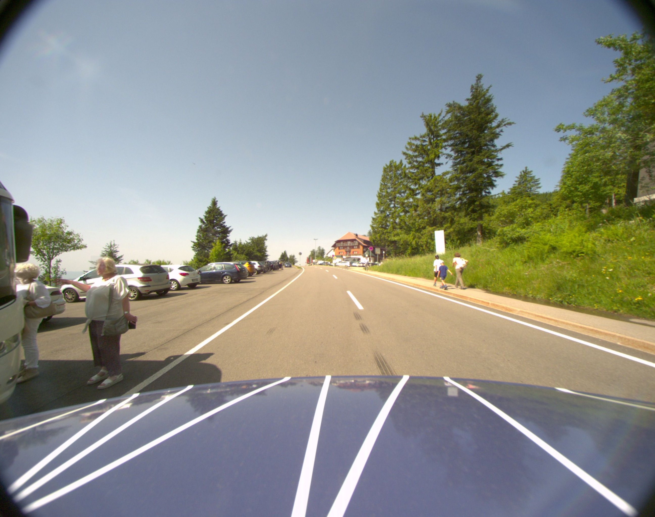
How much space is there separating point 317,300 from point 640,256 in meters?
10.2

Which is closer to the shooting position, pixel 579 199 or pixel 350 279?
pixel 350 279

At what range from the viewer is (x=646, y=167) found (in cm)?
714

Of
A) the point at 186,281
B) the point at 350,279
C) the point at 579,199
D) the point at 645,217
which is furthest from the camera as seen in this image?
the point at 579,199

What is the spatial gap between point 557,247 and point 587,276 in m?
2.08

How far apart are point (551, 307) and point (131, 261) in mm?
43809

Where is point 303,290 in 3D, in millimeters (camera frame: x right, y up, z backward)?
(-1382, -1592, -12359)

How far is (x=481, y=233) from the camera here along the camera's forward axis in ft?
93.9

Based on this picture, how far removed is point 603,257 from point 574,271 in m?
0.80

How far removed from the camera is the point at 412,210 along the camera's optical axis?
108ft

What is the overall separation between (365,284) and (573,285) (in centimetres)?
920

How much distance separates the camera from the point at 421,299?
366 inches

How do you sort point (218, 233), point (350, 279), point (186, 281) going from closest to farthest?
point (186, 281) < point (350, 279) < point (218, 233)

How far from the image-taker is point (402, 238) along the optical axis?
34.5 metres

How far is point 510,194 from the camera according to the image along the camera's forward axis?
216ft

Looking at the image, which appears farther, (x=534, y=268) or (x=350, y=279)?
(x=350, y=279)

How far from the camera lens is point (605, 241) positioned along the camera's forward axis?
773 cm

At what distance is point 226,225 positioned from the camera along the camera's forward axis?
35.0 m

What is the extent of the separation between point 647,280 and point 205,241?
37.2m

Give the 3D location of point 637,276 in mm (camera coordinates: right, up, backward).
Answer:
(8665, -436, -6452)

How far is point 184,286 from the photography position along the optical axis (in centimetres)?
1289

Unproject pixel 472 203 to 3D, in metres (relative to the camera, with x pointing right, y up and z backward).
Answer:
(18.44, 7.33, -29.42)

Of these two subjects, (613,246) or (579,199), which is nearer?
(613,246)
